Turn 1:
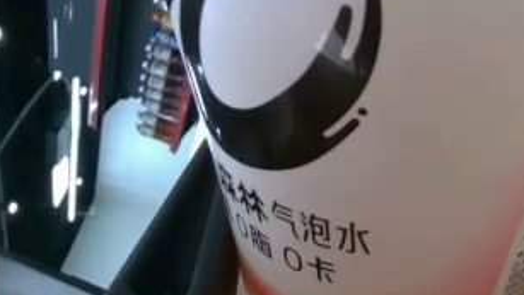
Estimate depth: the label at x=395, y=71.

approximately 2.2 inches

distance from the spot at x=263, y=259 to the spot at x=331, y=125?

approximately 1.1 inches

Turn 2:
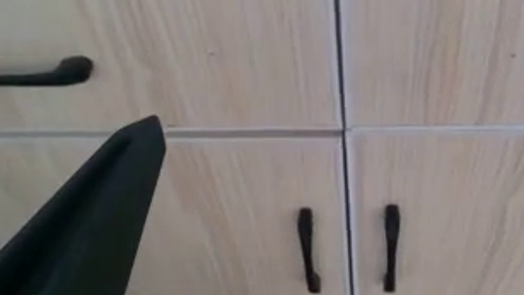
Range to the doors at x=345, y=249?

approximately 21.0 inches

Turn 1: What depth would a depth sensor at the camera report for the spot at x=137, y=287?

approximately 3.4 inches

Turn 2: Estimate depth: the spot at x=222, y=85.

approximately 16.0 inches

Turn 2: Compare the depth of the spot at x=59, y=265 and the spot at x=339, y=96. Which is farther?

the spot at x=339, y=96

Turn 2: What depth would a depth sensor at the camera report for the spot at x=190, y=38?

approximately 14.7 inches

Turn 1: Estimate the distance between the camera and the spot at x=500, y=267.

approximately 2.8 inches

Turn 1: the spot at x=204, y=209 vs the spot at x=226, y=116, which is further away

the spot at x=204, y=209

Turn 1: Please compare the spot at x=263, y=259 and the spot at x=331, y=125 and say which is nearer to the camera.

the spot at x=331, y=125

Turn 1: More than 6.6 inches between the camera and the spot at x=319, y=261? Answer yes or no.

no

